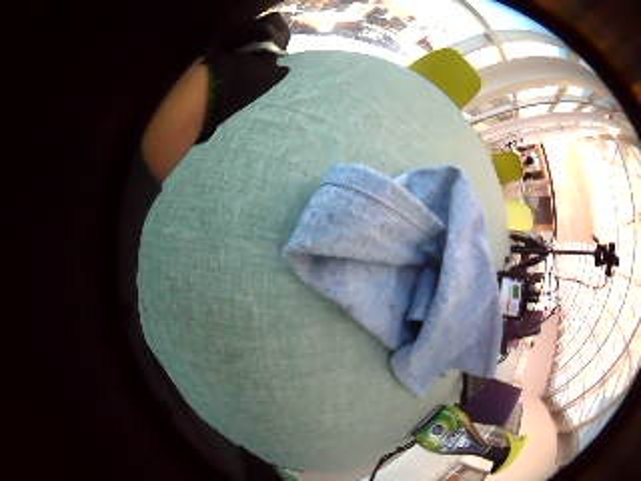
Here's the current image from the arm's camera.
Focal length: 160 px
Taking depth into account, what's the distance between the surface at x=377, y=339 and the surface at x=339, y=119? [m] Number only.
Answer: 0.206
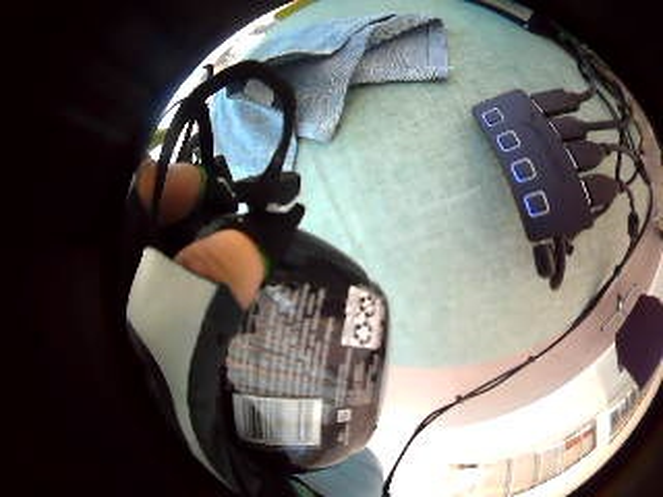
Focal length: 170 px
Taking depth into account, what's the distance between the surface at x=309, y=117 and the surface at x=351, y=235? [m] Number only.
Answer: 0.117
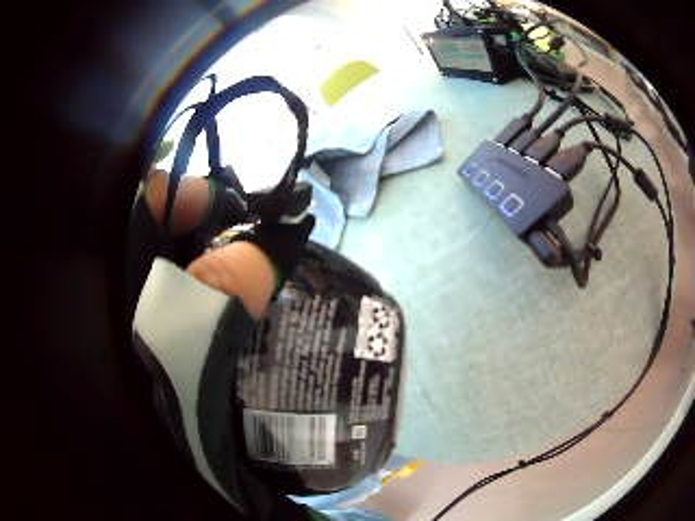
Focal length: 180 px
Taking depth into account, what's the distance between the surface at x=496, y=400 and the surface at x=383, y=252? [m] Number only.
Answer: 0.168
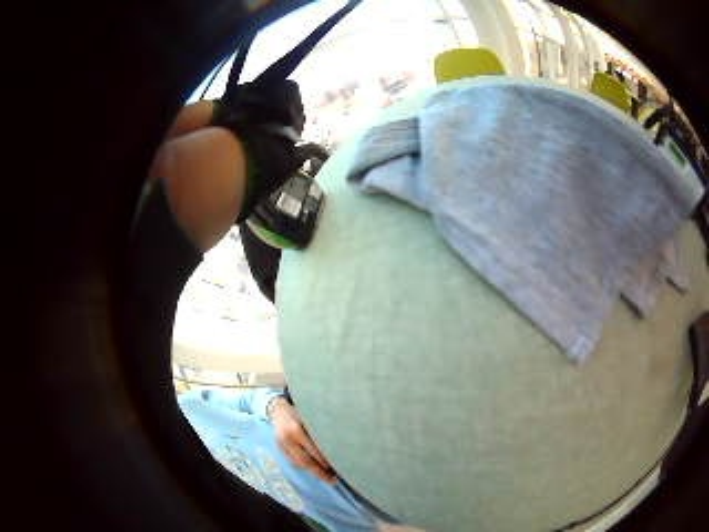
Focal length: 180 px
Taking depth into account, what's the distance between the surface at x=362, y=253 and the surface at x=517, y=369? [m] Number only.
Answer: 0.157
